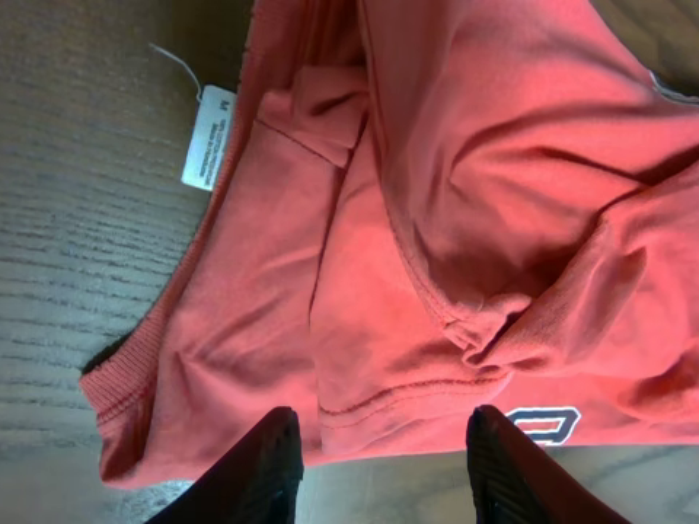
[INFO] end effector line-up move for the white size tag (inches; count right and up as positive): (-2.1, +2.1)
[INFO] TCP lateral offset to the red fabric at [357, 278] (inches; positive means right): -0.4
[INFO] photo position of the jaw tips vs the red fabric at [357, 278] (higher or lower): lower
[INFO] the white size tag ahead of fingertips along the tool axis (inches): 3.4
